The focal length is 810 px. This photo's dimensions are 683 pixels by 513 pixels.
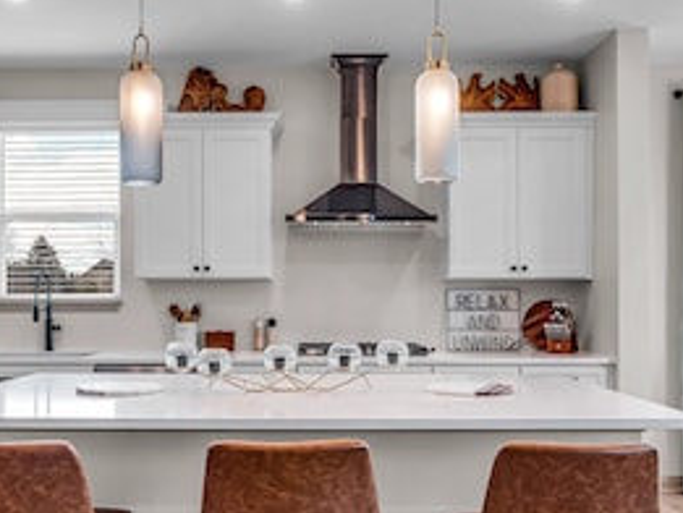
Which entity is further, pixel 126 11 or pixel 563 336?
pixel 563 336

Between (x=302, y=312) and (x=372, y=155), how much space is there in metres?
1.11

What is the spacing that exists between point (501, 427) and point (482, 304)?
10.5 ft

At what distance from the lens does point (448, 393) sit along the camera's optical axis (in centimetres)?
274

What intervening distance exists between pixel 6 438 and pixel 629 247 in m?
3.59

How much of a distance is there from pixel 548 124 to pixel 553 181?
35 cm

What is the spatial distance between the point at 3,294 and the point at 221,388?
2.99 meters

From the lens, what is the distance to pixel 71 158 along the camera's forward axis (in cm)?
531

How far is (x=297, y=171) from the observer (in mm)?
5345

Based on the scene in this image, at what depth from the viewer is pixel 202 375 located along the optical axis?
2.96m

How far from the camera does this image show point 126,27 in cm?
452

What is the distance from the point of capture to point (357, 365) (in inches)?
117

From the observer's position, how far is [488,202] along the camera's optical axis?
16.7ft

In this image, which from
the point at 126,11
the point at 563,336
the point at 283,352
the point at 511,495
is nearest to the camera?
the point at 511,495

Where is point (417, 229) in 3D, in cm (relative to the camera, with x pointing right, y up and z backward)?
(48, 17, -529)

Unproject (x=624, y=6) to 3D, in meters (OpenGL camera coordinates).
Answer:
(1.46, 1.29, -4.38)

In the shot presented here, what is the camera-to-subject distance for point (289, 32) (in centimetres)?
467

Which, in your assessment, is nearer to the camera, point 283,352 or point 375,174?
point 283,352

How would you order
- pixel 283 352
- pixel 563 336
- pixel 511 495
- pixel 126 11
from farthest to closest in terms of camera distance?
1. pixel 563 336
2. pixel 126 11
3. pixel 283 352
4. pixel 511 495

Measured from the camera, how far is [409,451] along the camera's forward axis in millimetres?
2423

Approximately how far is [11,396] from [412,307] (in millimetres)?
3126

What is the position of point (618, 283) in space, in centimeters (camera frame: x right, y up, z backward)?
(158, -17, -473)

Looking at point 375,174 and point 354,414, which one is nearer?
point 354,414
